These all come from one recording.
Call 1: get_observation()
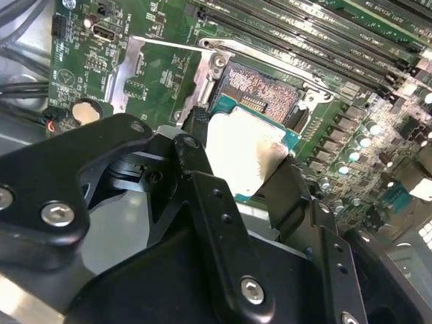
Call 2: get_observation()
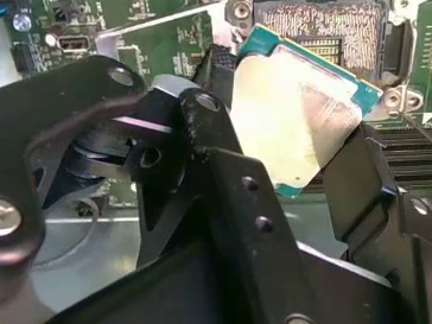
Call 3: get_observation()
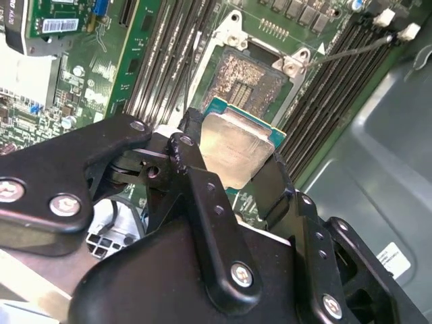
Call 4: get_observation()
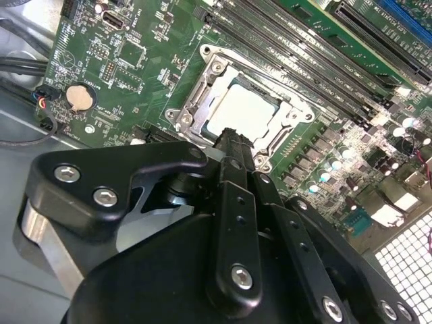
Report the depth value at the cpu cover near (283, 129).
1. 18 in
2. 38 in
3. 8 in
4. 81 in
3
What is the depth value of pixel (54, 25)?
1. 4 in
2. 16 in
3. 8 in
3
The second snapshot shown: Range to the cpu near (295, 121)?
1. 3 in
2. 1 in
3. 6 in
3
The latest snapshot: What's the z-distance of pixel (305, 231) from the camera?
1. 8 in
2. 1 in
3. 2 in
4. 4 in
4
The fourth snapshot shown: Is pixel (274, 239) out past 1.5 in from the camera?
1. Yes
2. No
1
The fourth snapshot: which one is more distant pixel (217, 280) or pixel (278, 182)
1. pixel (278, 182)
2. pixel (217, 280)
1
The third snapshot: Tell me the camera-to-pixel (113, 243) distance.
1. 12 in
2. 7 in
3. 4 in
1
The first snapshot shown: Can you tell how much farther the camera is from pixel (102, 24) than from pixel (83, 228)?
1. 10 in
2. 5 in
2
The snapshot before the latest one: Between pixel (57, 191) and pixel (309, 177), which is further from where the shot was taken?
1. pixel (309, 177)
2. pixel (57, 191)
1
